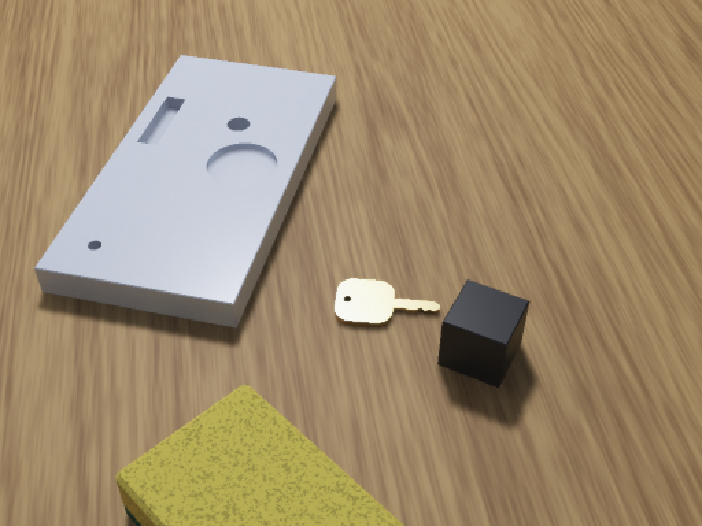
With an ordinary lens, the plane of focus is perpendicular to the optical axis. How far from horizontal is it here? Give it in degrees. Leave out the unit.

46

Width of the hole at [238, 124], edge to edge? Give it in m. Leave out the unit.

0.013

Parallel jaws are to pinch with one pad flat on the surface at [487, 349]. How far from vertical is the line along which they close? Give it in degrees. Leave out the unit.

90

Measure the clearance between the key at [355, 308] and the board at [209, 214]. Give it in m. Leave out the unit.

0.041

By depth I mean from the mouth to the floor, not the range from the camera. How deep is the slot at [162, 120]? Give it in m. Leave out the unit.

0.007

